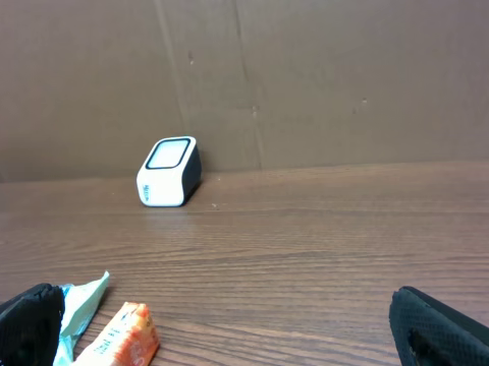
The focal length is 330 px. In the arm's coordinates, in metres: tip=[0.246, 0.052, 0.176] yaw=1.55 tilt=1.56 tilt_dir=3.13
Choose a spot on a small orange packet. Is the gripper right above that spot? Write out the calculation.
Small orange packet: at (124, 346)
Where the gripper would land: below the image
Error right in the image ≈ -0.116 m
Error up in the image ≈ 0.112 m
Image right, in the arm's axes = (cos(yaw), sin(yaw)) = (cos(1.55), sin(1.55)) = (0.021, 1.000)
Image up, in the arm's axes = (-sin(yaw), cos(yaw)) = (-1.000, 0.021)
Move = error right * image right + error up * image up = -0.116 * (0.021, 1.000) + 0.112 * (-1.000, 0.021) = (-0.114, -0.114) m
Goal = tip + move = (0.246, 0.052) + (-0.114, -0.114) = (0.132, -0.062) m
Length of the move = sqrt((-0.114)^2 + (-0.114)^2) = 0.161 m
Lined up (within 0.02 m)? 0.161 >= 0.02, so no
